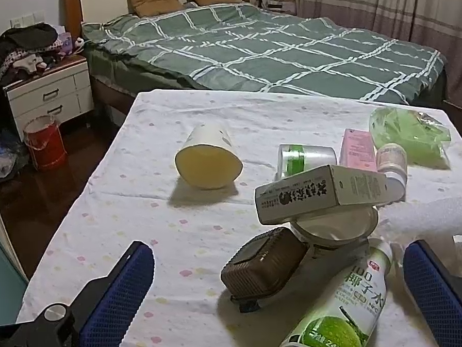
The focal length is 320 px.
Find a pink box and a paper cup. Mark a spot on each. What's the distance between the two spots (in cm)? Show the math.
Pink box: pixel (358, 150), depth ~ 41.4 cm
Paper cup: pixel (210, 163), depth ~ 38.5 cm
Gap across the image ~ 19.2 cm
Depth gap = 41.4 - 38.5 = 2.9 cm
Total distance = sqrt(gap across the image**2 + depth gap**2) = sqrt(19.2**2 + 2.9**2) = 19.4 cm
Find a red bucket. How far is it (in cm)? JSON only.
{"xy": [45, 143], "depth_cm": 147.4}
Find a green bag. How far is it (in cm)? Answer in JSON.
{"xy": [411, 135], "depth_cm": 51.0}
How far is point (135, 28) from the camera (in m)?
1.87
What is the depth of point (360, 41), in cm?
204.6
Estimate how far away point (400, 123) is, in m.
0.54
